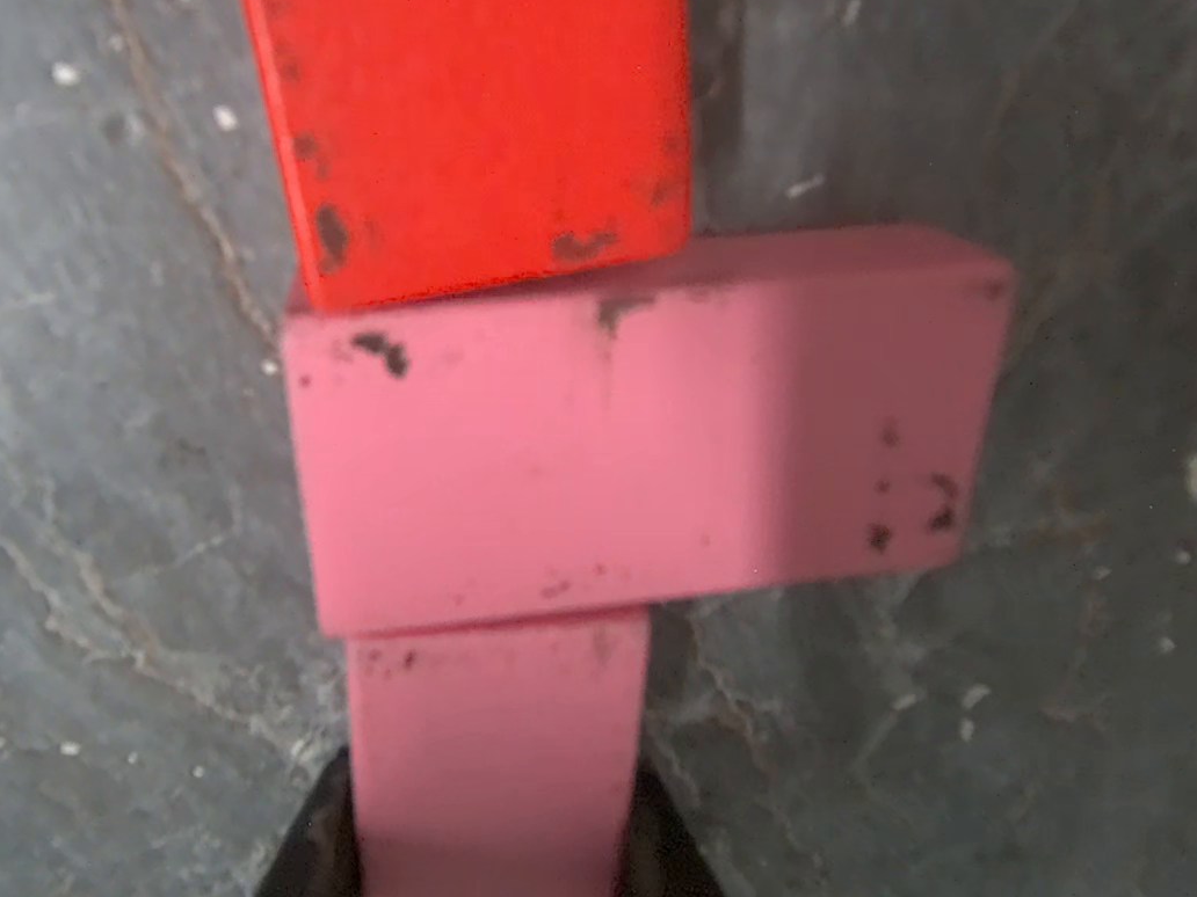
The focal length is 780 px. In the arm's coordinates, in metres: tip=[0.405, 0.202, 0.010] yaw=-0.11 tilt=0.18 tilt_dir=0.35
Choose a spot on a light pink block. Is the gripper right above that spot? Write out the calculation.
Light pink block: at (497, 716)
Going straight down, the gripper lands at: (501, 798)
Gap right in the picture ≈ -0.003 m
Gap up in the picture ≈ 0.028 m
Picture right, in the arm's axes = (cos(yaw), sin(yaw)) = (cos(-0.11), sin(-0.11)) = (0.994, -0.110)
Picture up, in the arm's axes = (-sin(yaw), cos(yaw)) = (0.110, 0.994)
Move = gap right × picture right + gap up × picture up = -0.003 × (0.994, -0.110) + 0.028 × (0.110, 0.994) = (0.000, 0.028) m
New position = tip + move = (0.405, 0.202) + (0.000, 0.028) = (0.405, 0.230) m
Distance to move = √(0.000² + 0.028²) = 0.028 m
Lined up (within 0.02 m)? 0.028 ≥ 0.02, so no
